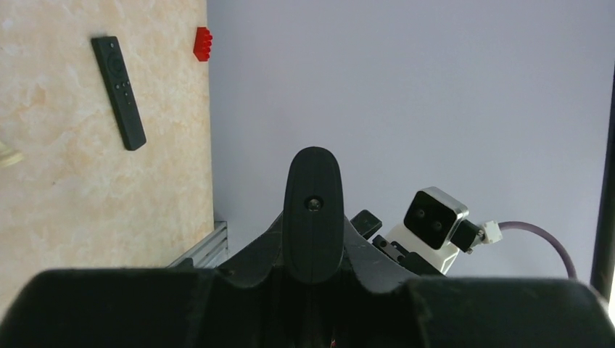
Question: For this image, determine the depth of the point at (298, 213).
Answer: About 8.7 centimetres.

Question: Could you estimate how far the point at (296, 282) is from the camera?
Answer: About 7.7 centimetres.

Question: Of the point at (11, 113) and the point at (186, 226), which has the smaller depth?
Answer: The point at (11, 113).

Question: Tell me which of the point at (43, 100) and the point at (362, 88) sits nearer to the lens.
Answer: The point at (43, 100).

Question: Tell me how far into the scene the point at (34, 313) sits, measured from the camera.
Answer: About 3.4 centimetres.

